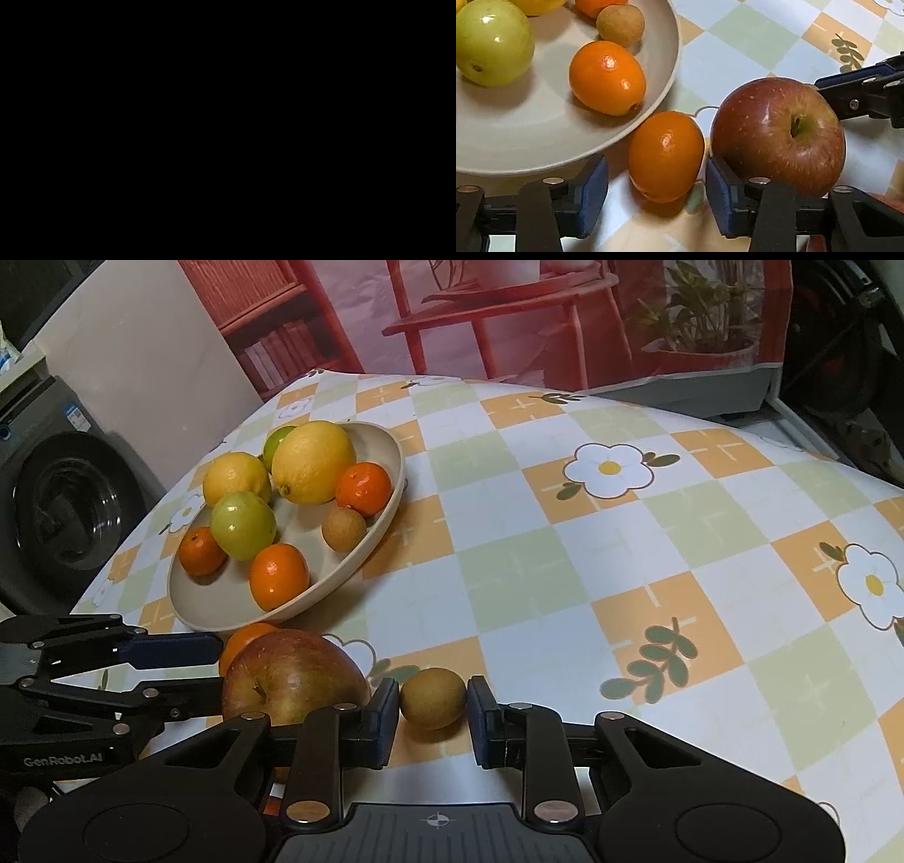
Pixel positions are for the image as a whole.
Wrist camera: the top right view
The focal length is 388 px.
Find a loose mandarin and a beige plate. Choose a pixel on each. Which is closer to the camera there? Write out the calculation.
Loose mandarin: pixel (666, 155), depth ≈ 15.6 cm
Beige plate: pixel (657, 12), depth ≈ 25.1 cm
Depths: 15.6 < 25.1
Closer: loose mandarin
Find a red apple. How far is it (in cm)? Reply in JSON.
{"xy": [775, 131], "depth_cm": 15.7}
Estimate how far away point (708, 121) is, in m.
0.224
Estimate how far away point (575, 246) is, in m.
0.161
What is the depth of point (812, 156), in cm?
15.4
